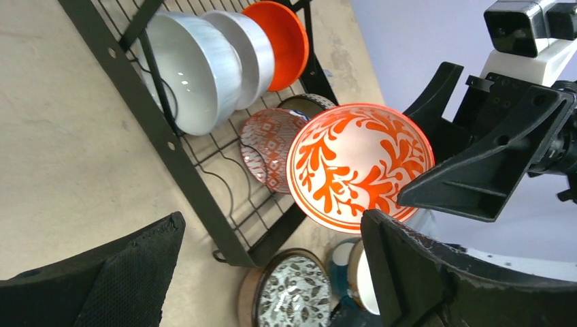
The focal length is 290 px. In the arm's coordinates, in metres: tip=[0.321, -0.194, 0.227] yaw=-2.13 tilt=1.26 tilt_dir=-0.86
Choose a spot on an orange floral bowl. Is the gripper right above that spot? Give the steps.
Orange floral bowl: at (361, 151)
Going straight down, the gripper lands at: (141, 237)
Gap right in the picture: about 0.101 m
Gap up in the picture: about 0.065 m
Picture right, in the arm's axes = (cos(yaw), sin(yaw)) = (cos(-2.13), sin(-2.13)) = (-0.531, -0.848)
Picture up, in the arm's axes = (-sin(yaw), cos(yaw)) = (0.848, -0.531)
Move = gap right * picture right + gap up * picture up = 0.101 * (-0.531, -0.848) + 0.065 * (0.848, -0.531) = (0.001, -0.120) m
Target = tip + move = (0.321, -0.194) + (0.001, -0.120) = (0.322, -0.314) m
Distance to move = sqrt(0.001^2 + (-0.120)^2) = 0.120 m
Lined up (within 0.02 m)? 0.120 >= 0.02, so no
